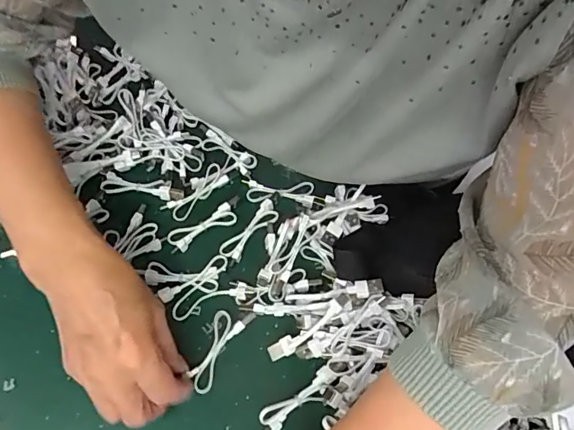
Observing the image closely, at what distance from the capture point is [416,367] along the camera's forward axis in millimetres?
258

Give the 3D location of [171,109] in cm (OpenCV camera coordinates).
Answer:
(-11.8, -10.8, 47.5)

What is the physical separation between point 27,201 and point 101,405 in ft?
0.474

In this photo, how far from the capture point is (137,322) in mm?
306

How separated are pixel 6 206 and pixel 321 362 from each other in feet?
0.845

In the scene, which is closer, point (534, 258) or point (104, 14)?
point (534, 258)

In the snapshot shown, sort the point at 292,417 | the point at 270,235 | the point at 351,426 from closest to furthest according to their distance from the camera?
1. the point at 351,426
2. the point at 292,417
3. the point at 270,235

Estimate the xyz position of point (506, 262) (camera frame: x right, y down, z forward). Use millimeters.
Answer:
(112, 24, 239)

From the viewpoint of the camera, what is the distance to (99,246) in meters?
0.314

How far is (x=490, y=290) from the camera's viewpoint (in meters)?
0.238

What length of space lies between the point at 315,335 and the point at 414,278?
0.094m

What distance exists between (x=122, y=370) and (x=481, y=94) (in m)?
0.271

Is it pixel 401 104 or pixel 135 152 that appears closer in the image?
pixel 401 104

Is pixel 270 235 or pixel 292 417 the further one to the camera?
pixel 270 235

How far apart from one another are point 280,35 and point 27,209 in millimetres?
199

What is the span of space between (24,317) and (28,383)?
0.053m

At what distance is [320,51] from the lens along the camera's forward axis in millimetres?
272

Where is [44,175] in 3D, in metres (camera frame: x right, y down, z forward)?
(-0.164, -0.027, 0.315)

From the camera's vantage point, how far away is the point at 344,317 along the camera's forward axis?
0.380 m

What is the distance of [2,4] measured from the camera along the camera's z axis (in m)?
0.296

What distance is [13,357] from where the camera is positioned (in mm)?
367

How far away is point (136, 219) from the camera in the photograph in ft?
1.359

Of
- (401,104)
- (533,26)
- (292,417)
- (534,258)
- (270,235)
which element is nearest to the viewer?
(533,26)
